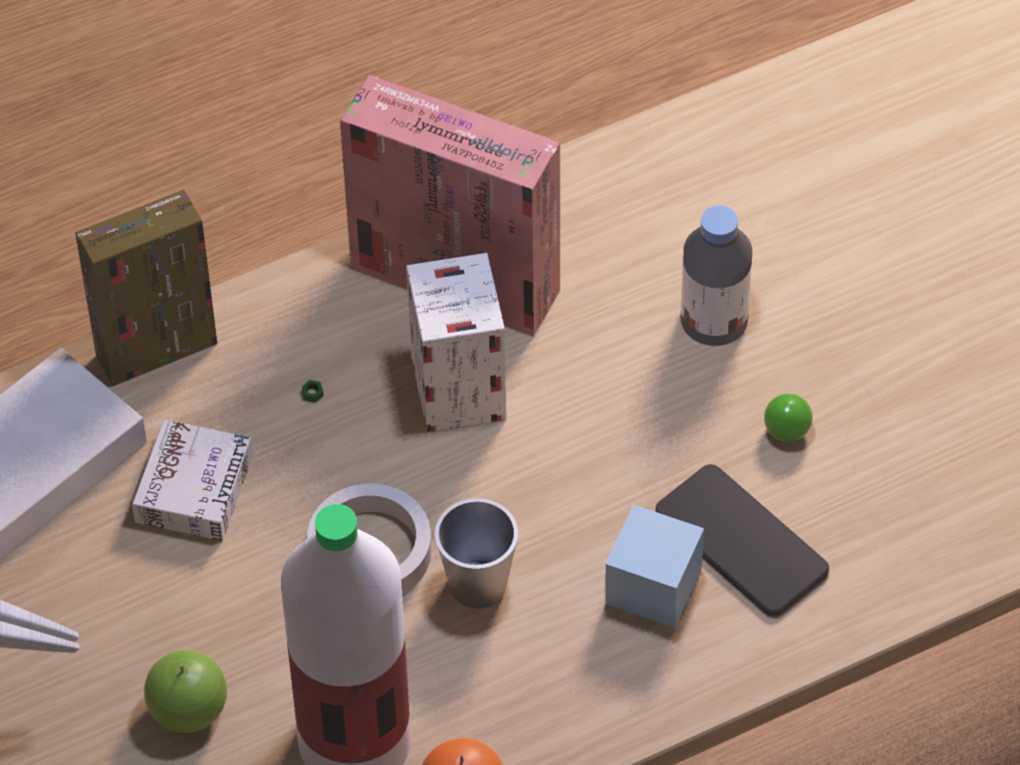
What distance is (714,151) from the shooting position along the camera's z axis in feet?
11.06

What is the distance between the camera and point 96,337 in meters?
3.22

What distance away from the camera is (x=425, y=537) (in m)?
3.12

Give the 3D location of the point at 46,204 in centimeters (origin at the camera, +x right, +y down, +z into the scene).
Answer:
(-51.3, -19.7, 431.9)

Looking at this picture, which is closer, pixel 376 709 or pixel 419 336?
pixel 376 709

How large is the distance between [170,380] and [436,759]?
0.46 meters

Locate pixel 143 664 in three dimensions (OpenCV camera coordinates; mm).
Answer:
(-289, 223, 3081)

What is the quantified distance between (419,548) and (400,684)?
20.0 cm

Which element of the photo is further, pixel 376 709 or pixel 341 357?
pixel 341 357

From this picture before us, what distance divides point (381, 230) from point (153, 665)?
43.8 centimetres

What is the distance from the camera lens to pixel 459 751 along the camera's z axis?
2963mm

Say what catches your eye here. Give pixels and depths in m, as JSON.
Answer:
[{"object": "box", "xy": [457, 342], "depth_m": 3.110}]

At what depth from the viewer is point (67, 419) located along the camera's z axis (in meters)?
3.17

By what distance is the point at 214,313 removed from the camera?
3278mm

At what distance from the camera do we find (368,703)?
2.92m

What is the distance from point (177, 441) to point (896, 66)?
2.412ft

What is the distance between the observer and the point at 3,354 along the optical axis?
420.3cm

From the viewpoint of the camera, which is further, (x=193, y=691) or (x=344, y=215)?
(x=344, y=215)
